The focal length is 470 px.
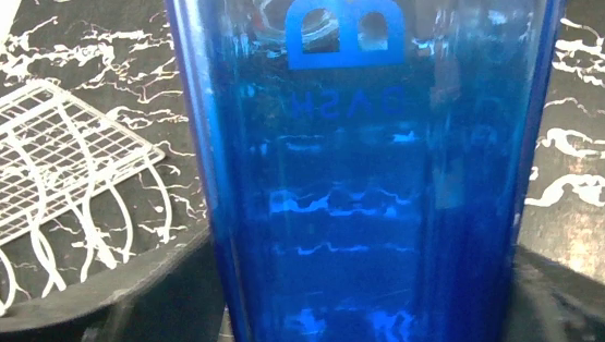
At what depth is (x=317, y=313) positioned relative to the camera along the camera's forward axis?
0.098m

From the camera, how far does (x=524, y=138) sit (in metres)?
0.084

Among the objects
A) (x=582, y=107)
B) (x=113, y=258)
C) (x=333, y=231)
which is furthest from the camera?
(x=113, y=258)

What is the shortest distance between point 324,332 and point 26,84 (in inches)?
22.24

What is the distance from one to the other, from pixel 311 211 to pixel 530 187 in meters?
0.316

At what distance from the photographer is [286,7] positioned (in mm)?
74

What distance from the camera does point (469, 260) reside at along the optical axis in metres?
0.092

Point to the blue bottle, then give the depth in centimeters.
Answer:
[368,176], 8.6 centimeters

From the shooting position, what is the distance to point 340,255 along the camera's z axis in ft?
0.304

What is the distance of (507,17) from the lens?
7.3 cm

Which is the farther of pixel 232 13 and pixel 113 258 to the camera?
pixel 113 258

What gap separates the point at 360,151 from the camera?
0.276 feet

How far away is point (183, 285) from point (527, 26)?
0.080m

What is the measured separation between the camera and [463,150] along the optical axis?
0.272 ft

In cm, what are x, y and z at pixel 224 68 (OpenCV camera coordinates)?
(-1.3, -1.7, 8.0)

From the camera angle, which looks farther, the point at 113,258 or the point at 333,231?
the point at 113,258

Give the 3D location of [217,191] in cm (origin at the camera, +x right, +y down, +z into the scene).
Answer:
(-1.6, 0.4, 9.2)
